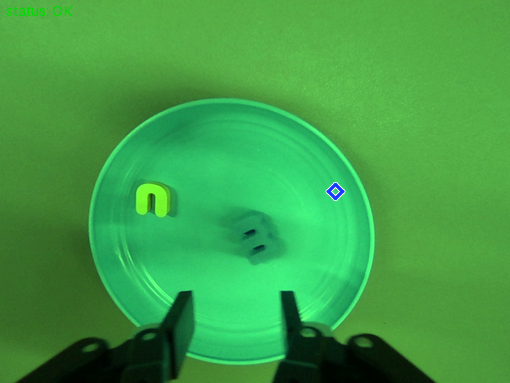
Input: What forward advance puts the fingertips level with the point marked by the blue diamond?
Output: Approximately 5.6 cm
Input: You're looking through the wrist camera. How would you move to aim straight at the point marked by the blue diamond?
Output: Right: 6.5 cm, then up: 5.4 cm
